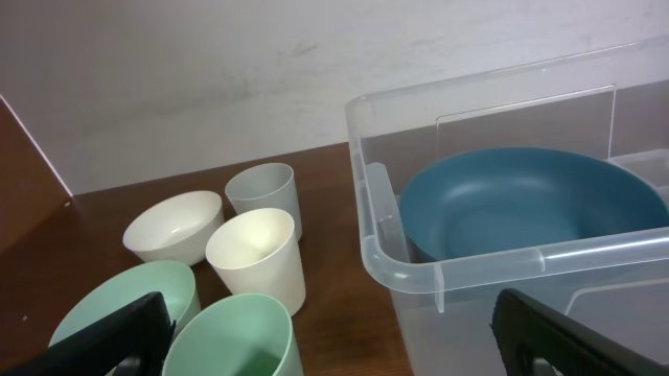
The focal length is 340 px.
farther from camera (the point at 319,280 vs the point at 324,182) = The point at 324,182
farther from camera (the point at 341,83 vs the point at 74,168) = The point at 74,168
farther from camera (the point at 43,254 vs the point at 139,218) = The point at 43,254
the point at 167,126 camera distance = 63 cm
